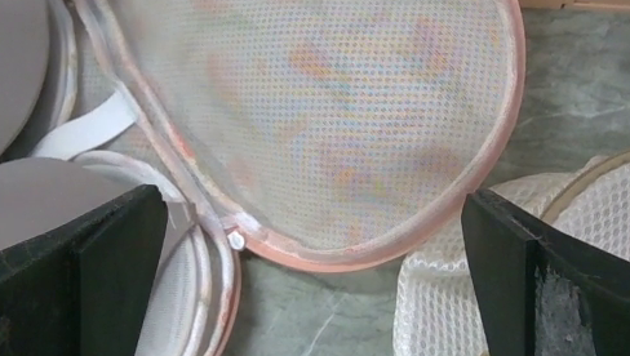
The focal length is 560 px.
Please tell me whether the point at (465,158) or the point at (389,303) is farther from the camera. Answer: the point at (389,303)
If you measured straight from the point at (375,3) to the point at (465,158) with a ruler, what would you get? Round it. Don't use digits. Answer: nine centimetres
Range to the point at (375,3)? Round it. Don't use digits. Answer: twenty-six centimetres
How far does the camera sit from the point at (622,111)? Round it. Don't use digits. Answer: twenty-seven centimetres
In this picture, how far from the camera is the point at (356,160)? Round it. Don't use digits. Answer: twenty-five centimetres
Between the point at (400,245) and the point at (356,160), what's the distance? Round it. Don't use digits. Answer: four centimetres
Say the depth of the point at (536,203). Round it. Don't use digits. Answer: twenty-five centimetres
